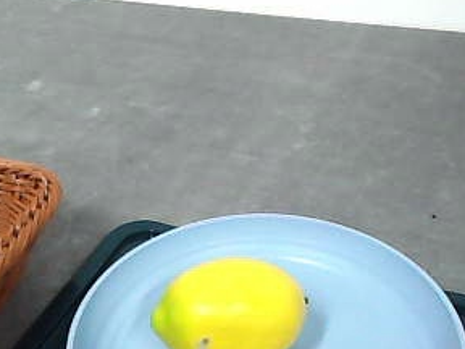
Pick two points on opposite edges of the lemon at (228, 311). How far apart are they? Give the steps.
Physical size: about 6.9 cm
Edges: (164, 293), (299, 331)
Size in pixels = sqrt((299 - 164)^2 + (331 - 293)^2) = 140 px
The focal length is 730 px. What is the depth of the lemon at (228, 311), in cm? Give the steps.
Distance from the camera = focal length * physical size / size in pixels = 730 * 6.9 / 140 = 36.0 cm
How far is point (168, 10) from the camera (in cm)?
77.2
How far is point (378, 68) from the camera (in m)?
0.636
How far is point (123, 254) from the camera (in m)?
0.462
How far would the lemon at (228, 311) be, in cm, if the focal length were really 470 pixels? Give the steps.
Distance from the camera = focal length * physical size / size in pixels = 470 * 6.9 / 140 = 23.2 cm
